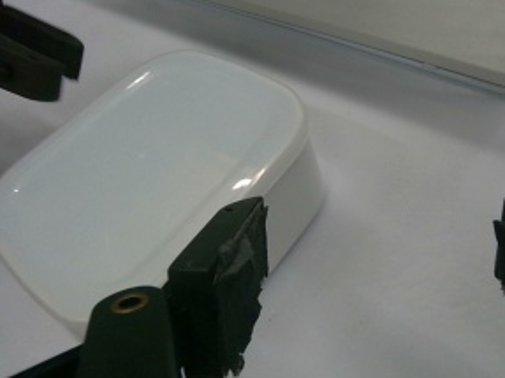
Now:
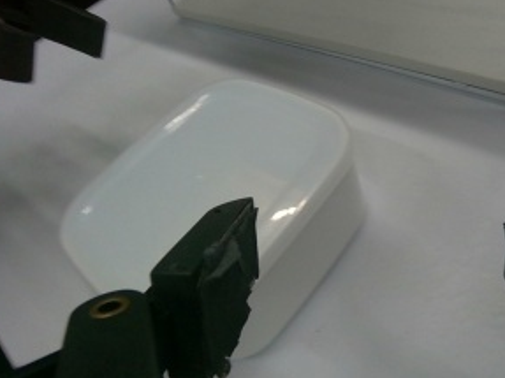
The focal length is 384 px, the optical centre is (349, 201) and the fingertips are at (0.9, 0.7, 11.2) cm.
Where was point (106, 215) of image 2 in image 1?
[37, 195]
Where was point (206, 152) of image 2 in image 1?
[150, 128]
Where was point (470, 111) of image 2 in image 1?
[438, 94]
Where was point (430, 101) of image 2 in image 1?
[397, 82]
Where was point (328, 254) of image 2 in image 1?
[285, 237]
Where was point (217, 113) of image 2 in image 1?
[164, 86]
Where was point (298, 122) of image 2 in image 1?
[250, 96]
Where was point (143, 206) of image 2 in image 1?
[78, 187]
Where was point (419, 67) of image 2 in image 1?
[388, 46]
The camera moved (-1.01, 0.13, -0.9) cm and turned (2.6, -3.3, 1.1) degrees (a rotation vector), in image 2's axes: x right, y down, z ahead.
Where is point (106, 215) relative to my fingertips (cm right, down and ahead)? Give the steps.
Same point in image 1: (37, 195)
Lens distortion: small
Corrected for the turn = (37, 195) rotated by (-2.6, 3.3, -1.1) degrees = (72, 218)
Parallax in x = 72 - 106 = -34 px
Pixels from centre = 72 - 349 = -277 px
Depth = (focal length * move right - pixels from centre * move ahead) / parallax = (384 * (-1.01) - (-277) * (-0.9)) / (-34) = (-387.84 - 249.3) / (-34) = -637.14 / (-34) = 18.7 cm
Right of the camera ≈ -12.0 cm
Down from the camera ≈ 0.7 cm
Offset = (right, down, depth) - fingertips = (-12.0, 0.7, 18.7) - (0.9, 0.7, 11.2) = (-12.9, 0.0, 7.5) cm
Is that point where the fingertips would close? no
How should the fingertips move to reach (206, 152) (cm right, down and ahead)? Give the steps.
Same point in image 1: (150, 128)
Lens distortion: small
Corrected for the turn = (150, 128) rotated by (-2.6, 3.3, -1.1) degrees = (177, 151)
Parallax in x = 177 - 206 = -29 px
Pixels from centre = 177 - 349 = -172 px
Depth = (focal length * move right - pixels from centre * move ahead) / parallax = (384 * (-1.01) - (-172) * (-0.9)) / (-29) = (-387.84 - 154.8) / (-29) = -542.64 / (-29) = 18.7 cm
Right of the camera = (x - centre x) * depth / focal length = (206 - 349) * 18.7 / 384 = -7.0 cm
Down from the camera = (y - centre y) * depth / focal length = (152 - 201) * 18.7 / 384 = -2.4 cm
Offset = (right, down, depth) - fingertips = (-7.0, -2.4, 18.7) - (0.9, 0.7, 11.2) = (-7.9, -3.1, 7.5) cm
Is that point where the fingertips would close? no
